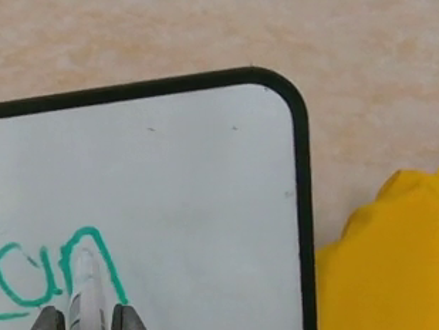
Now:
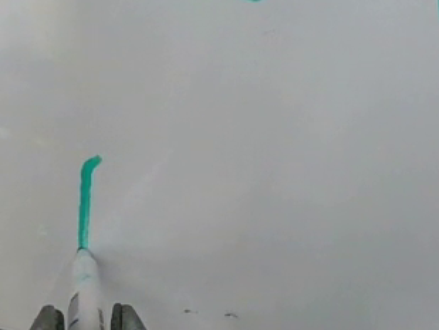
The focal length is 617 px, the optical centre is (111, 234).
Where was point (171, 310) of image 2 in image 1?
out of view
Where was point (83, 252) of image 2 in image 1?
out of view
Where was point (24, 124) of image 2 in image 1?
out of view
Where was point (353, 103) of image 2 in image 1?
out of view
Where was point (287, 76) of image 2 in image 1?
out of view
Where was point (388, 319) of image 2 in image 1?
out of view
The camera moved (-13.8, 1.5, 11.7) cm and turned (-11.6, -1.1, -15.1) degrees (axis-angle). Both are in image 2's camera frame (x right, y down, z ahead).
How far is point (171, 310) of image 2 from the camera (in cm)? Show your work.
Same point in image 1: out of view, so can't triangulate
Depth by eye ≈ 20.6 cm
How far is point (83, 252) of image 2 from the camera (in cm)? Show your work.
Same point in image 1: out of view, so can't triangulate
Depth by eye ≈ 20.0 cm
